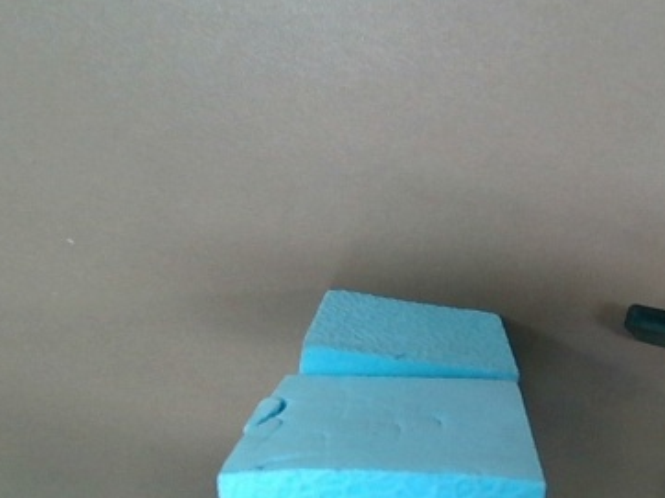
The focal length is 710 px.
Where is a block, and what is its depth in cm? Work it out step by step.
Position in the image: (364, 335)
Endpoints: (308, 332), (506, 338)
Apparent size = √((506 - 308)² + (338 - 332)²) = 198 px
Physical size ≈ 5.8 cm
Depth = focal length × physical size / apparent size = 710 × 5.8 / 198 = 20.8 cm
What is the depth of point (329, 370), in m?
0.181
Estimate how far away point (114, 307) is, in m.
0.241
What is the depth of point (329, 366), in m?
0.181
